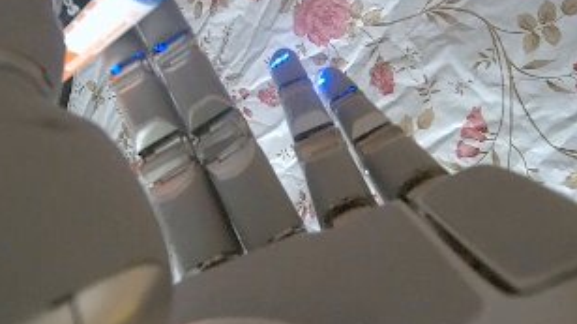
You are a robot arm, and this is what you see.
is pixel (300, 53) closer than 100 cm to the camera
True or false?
true
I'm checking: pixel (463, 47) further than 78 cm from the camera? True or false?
false
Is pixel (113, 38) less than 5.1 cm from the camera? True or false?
false
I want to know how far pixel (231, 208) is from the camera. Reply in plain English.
Seen from the camera, pixel (231, 208) lies at a depth of 11.5 cm.
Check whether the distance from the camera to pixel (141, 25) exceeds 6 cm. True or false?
true
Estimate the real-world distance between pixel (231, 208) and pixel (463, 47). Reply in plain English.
A straight line from pixel (231, 208) to pixel (463, 47) would be 44.9 cm long.
